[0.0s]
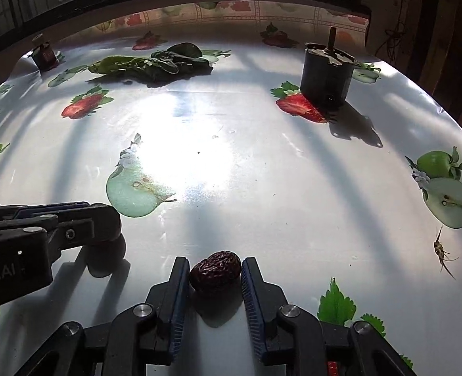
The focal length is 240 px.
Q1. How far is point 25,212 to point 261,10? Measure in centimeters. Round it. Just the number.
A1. 52

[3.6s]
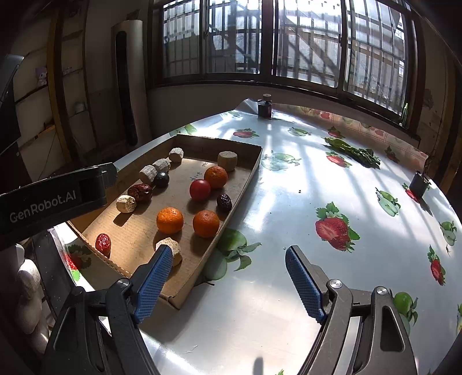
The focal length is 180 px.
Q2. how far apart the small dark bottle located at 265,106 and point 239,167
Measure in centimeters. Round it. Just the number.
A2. 44

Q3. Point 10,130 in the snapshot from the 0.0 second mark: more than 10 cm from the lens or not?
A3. yes

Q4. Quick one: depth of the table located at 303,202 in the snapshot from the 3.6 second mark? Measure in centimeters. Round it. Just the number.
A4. 26

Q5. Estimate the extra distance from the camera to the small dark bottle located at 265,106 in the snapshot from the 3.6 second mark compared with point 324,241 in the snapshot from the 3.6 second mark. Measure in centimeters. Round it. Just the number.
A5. 42

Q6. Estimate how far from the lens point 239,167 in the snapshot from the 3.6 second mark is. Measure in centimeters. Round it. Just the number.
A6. 33

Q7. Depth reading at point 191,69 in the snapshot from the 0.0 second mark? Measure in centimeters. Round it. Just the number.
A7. 30

